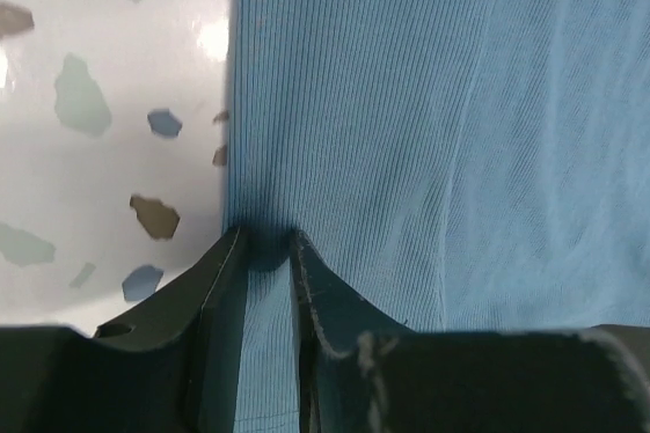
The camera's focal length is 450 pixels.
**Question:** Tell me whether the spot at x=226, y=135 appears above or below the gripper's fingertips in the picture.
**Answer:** The spot at x=226, y=135 appears above the gripper's fingertips in the picture.

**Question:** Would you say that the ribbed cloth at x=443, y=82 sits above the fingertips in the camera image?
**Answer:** Yes.

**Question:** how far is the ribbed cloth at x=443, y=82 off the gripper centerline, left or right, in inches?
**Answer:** Probably 2.4 in to the right.

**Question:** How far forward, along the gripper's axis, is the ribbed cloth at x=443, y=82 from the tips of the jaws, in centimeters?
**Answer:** The ribbed cloth at x=443, y=82 is 4.3 cm ahead.

